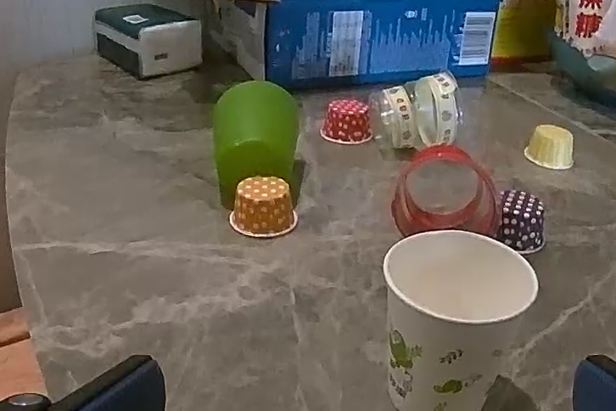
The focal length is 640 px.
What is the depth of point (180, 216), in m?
0.46
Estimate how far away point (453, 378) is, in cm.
28.2
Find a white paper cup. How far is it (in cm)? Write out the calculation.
Position in the image: (459, 289)
Opposite edges: (387, 330), (515, 325)
Span in pixels = √((515 − 387)² + (330 − 325)²) = 128 px
True span ≈ 5.7 cm
Distance = focal length × true span ÷ span in pixels = 640 × 5.7 ÷ 128 = 28.5 cm
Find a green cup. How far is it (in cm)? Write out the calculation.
Position in the image: (256, 117)
Opposite edges: (214, 145), (296, 141)
Span in pixels = √((296 − 214)² + (145 − 141)²) = 82 px
True span ≈ 6.2 cm
Distance = focal length × true span ÷ span in pixels = 640 × 6.2 ÷ 82 = 48.4 cm
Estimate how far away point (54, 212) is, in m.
0.45
